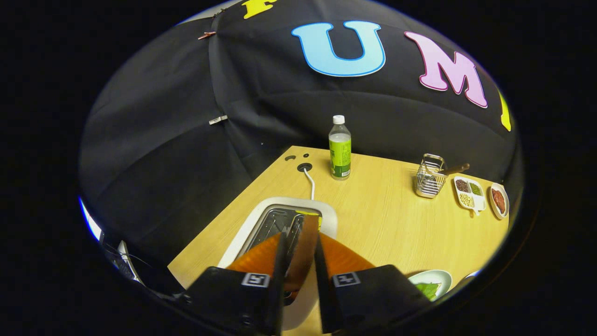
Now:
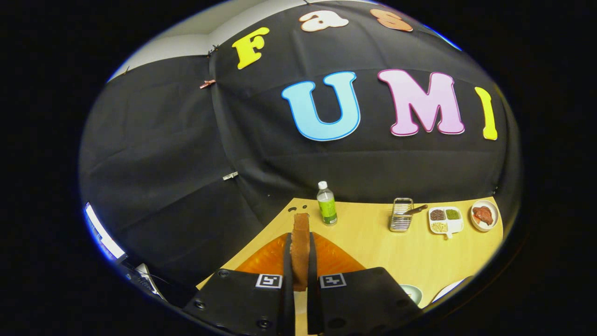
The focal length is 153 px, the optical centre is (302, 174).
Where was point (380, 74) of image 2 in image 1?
[407, 33]
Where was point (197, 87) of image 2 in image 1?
[194, 39]
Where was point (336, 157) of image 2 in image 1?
[353, 98]
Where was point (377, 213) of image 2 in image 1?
[398, 172]
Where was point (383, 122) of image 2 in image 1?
[410, 71]
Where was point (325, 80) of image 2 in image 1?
[346, 24]
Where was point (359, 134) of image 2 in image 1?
[383, 76]
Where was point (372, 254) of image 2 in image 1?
[399, 222]
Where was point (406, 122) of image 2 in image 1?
[435, 77]
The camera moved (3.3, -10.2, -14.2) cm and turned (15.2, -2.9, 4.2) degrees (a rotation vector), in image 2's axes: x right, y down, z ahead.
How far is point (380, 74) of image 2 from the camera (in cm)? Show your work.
Match in image 1: (407, 33)
Lens distortion: too large to triangulate
Depth ≈ 39.4 cm
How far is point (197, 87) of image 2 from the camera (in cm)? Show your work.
Match in image 1: (194, 39)
Lens distortion: too large to triangulate
Depth ≈ 64.7 cm
